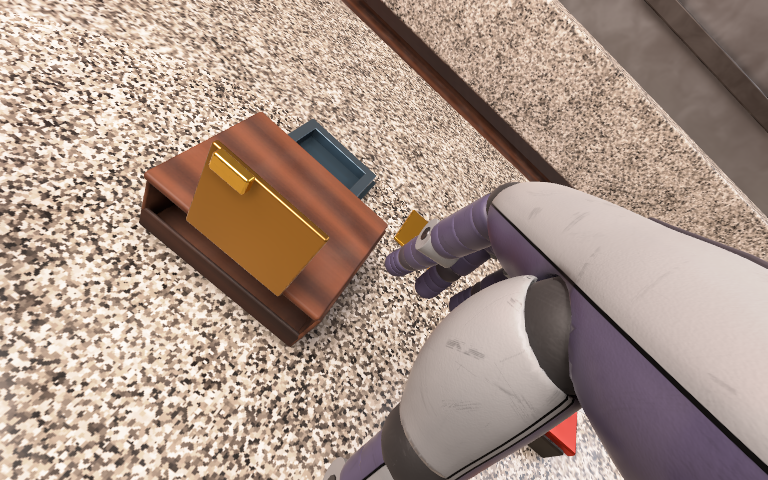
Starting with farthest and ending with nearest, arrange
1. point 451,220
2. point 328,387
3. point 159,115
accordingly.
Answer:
point 159,115, point 328,387, point 451,220

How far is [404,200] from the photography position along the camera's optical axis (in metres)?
0.58

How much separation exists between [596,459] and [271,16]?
82.8 cm

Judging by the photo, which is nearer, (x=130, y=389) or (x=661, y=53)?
(x=130, y=389)

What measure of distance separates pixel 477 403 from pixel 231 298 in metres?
0.32

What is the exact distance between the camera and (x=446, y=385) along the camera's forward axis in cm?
8.5

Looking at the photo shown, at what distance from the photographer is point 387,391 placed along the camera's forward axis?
401 millimetres

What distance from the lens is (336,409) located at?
14.26 inches

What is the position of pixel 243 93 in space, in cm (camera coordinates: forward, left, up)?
(50.9, 18.6, 19.4)

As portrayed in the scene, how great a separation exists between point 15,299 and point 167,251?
0.11m

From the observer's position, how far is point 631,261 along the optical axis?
0.07 meters

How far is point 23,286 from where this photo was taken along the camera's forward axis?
282 mm

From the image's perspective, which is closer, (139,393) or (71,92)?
(139,393)

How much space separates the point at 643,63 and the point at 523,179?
429 mm

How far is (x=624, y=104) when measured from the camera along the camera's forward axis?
2.746 feet

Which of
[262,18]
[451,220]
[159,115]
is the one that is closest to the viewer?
[451,220]

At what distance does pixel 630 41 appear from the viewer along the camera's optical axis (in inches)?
35.66

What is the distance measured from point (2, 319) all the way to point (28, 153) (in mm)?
149

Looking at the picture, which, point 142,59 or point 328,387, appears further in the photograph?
point 142,59

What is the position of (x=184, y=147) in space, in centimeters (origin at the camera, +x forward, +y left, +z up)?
(41.7, 21.6, 10.0)

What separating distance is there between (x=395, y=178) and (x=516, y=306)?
20.81 inches

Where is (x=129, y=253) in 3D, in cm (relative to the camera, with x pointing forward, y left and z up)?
(33.3, 22.0, -1.2)

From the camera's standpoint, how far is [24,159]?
12.80 inches
